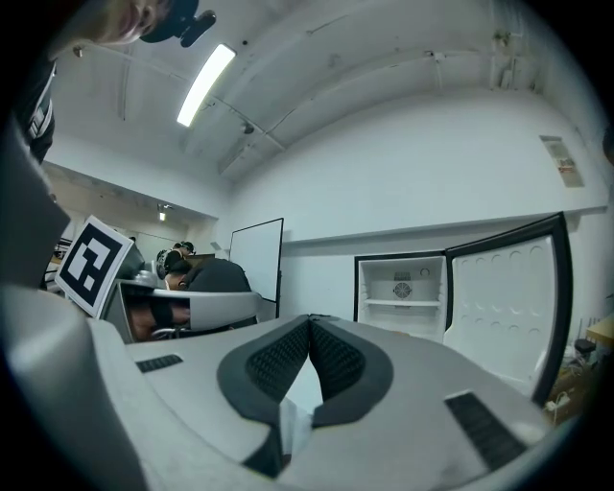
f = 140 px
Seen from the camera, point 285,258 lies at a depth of 183 cm.
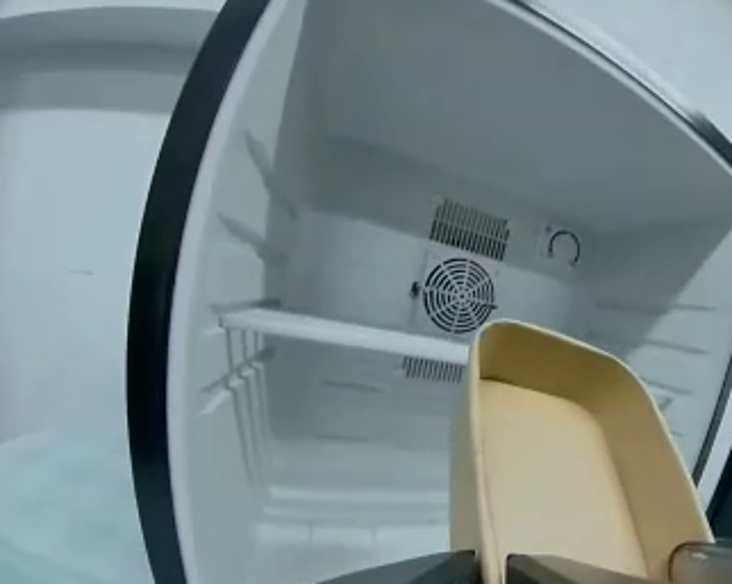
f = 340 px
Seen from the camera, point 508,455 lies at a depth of 14 cm.
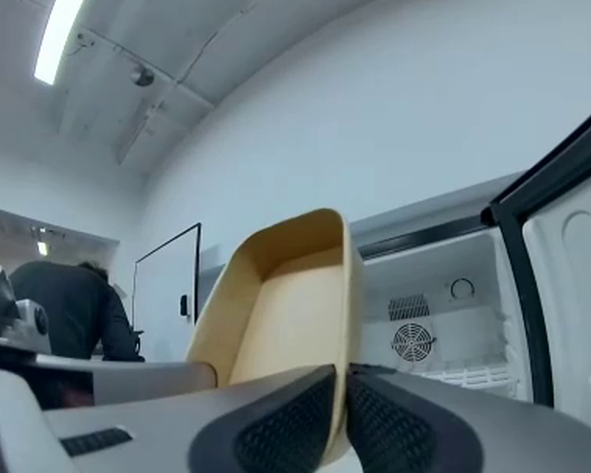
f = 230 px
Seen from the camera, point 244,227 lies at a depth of 133 cm.
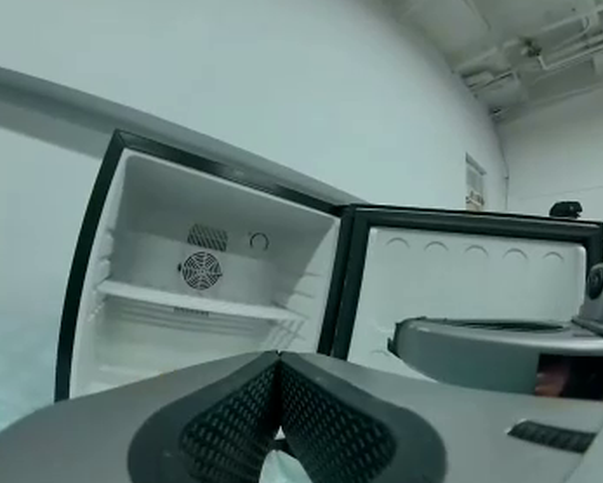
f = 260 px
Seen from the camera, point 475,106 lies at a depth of 208 cm.
